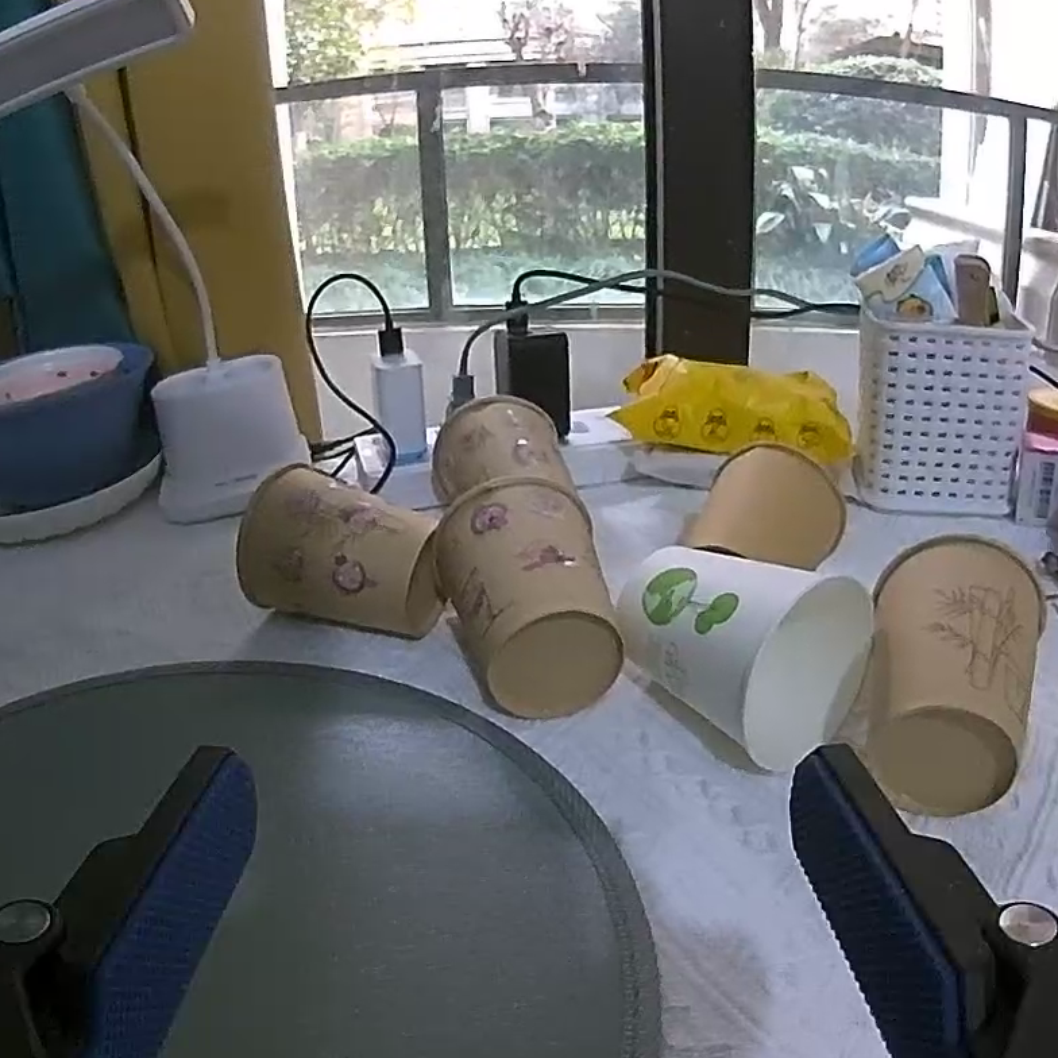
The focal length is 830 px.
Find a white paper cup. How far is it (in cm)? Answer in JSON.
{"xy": [763, 647], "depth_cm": 25.1}
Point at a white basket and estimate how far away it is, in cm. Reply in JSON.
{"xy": [942, 397], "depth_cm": 41.8}
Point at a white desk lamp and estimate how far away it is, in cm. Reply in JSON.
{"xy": [231, 428], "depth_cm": 51.0}
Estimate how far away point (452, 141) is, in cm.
183.4
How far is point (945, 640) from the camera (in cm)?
24.1
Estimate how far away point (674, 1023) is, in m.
0.189
